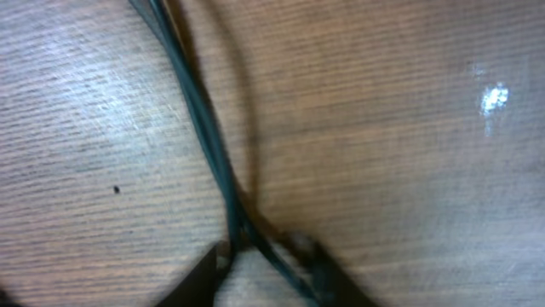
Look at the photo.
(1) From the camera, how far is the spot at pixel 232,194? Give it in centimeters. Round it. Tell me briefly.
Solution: About 9 cm from the camera.
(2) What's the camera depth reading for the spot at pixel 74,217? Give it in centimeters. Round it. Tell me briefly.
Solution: Somewhere near 10 cm.
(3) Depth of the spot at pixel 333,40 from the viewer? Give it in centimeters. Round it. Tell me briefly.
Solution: Somewhere near 8 cm.
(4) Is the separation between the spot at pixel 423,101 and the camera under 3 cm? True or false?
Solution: false
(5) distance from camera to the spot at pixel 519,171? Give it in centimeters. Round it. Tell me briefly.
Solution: Roughly 8 cm.
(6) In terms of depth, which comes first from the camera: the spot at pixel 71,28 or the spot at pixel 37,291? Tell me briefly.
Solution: The spot at pixel 71,28 is nearer the lens.
